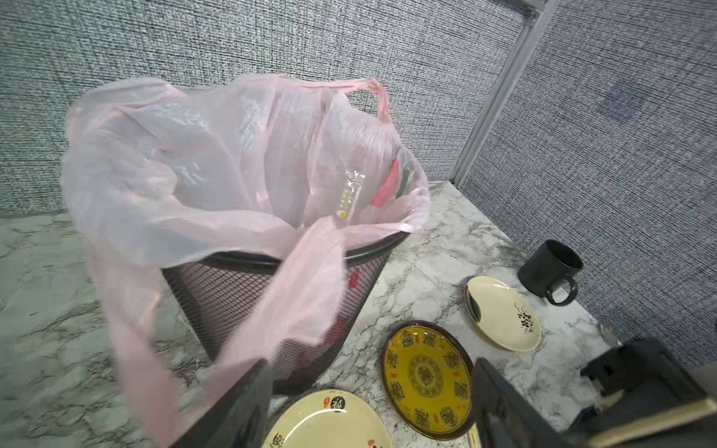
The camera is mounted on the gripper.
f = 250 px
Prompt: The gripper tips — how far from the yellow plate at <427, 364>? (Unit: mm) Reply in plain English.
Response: Straight-line range from the fingertips to the yellow plate at <427, 364>: 326 mm.

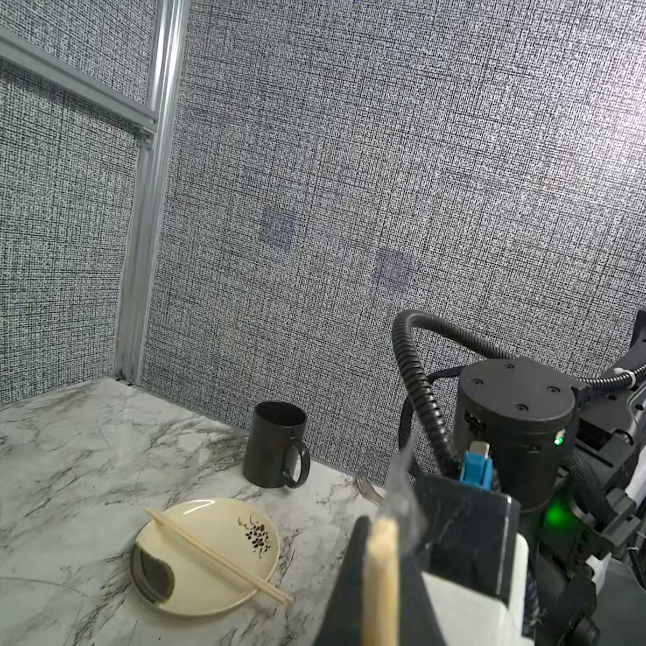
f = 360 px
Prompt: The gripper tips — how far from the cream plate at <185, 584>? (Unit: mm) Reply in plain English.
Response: Straight-line range from the fingertips to the cream plate at <185, 584>: 350 mm.

